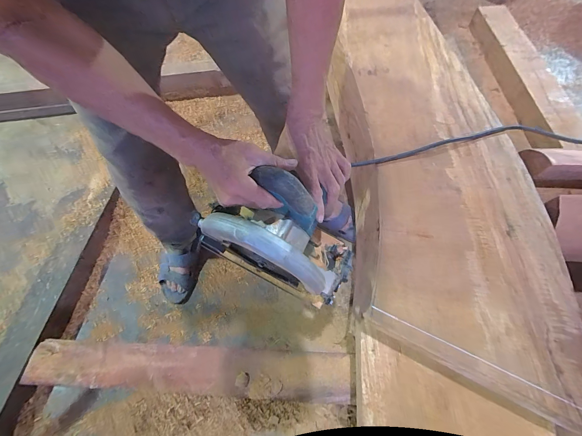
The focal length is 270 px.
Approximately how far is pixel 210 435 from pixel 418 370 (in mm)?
515

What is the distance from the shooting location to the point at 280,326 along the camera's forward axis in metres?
0.76

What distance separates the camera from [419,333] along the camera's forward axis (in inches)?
17.11

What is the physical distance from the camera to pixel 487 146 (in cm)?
59.1

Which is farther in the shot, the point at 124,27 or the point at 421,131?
the point at 421,131

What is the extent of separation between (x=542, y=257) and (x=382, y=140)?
1.212 feet

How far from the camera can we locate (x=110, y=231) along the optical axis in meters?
0.92

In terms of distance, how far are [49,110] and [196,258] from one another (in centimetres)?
124.1

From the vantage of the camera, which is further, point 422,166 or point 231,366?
point 231,366

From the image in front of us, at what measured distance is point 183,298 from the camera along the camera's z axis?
0.81 metres

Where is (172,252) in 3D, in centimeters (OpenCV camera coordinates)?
(-36.3, 10.6, 82.2)

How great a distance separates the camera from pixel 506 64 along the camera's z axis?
1.16 metres

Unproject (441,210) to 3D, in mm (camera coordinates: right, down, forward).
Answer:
(297, -15, 532)

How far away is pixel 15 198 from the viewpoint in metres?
1.05

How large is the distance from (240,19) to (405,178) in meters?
0.42

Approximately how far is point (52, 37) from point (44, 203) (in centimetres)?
103.1

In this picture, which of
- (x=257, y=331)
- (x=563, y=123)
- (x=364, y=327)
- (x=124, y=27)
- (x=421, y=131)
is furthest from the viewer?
(x=563, y=123)

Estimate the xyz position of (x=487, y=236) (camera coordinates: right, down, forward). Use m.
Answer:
(0.364, 0.035, 0.498)

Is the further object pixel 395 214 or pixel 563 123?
pixel 563 123

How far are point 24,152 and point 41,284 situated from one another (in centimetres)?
77.1

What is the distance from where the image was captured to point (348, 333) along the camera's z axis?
737mm

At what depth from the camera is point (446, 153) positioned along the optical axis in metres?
0.59

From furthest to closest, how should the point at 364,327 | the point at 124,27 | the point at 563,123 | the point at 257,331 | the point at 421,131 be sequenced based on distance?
the point at 563,123 > the point at 257,331 > the point at 421,131 > the point at 364,327 > the point at 124,27
